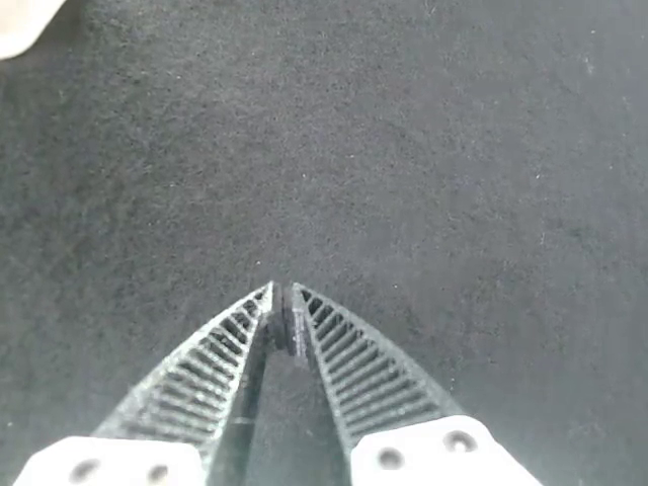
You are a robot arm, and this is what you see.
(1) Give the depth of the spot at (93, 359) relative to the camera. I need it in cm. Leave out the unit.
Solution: 15.1
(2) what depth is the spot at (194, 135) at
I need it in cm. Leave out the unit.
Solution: 18.2
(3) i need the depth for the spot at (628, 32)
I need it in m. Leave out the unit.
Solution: 0.273
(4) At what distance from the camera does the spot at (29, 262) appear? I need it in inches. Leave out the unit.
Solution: 6.1
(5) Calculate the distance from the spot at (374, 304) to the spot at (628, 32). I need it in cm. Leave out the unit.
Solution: 23.8
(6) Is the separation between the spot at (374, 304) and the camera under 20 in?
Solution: Yes.
